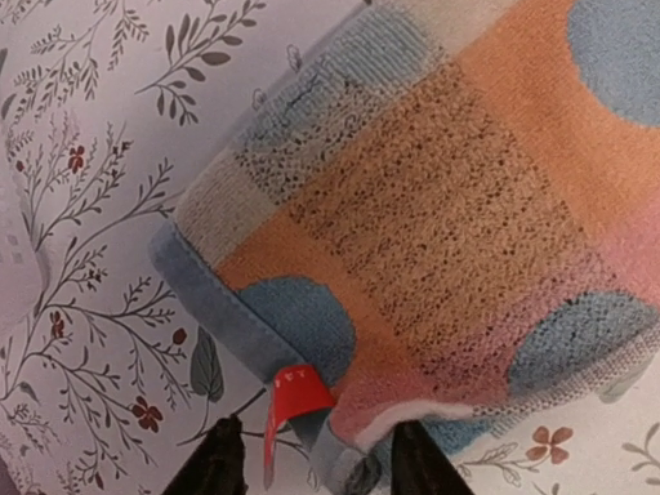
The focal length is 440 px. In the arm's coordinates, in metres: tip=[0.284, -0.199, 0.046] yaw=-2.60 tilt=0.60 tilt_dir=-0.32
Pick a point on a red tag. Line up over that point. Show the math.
Red tag: at (300, 393)
Spot straight below the gripper: (352, 400)
Gap right in the image ~ -0.014 m
Gap up in the image ~ 0.000 m
Image right, in the arm's axes = (cos(yaw), sin(yaw)) = (cos(-2.60), sin(-2.60)) = (-0.857, -0.516)
Image up, in the arm's axes = (-sin(yaw), cos(yaw)) = (0.516, -0.857)
Move = gap right * image right + gap up * image up = -0.014 * (-0.857, -0.516) + 0.000 * (0.516, -0.857) = (0.012, 0.007) m
Target = tip + move = (0.284, -0.199) + (0.012, 0.007) = (0.296, -0.192) m
Distance to move = sqrt(0.012**2 + 0.007**2) = 0.014 m
Lined up before the move (within 0.02 m)? 0.014 < 0.02, so yes
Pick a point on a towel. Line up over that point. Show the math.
Towel: at (472, 217)
Spot straight below the gripper: (352, 400)
Gap right in the image ~ 0.030 m
Gap up in the image ~ 0.051 m
Image right, in the arm's axes = (cos(yaw), sin(yaw)) = (cos(-2.60), sin(-2.60)) = (-0.857, -0.516)
Image up, in the arm's axes = (-sin(yaw), cos(yaw)) = (0.516, -0.857)
Move = gap right * image right + gap up * image up = 0.030 * (-0.857, -0.516) + 0.051 * (0.516, -0.857) = (0.001, -0.059) m
Target = tip + move = (0.284, -0.199) + (0.001, -0.059) = (0.285, -0.258) m
Distance to move = sqrt(0.001**2 + (-0.059)**2) = 0.059 m
Lined up before the move (within 0.02 m)? 0.059 >= 0.02, so no
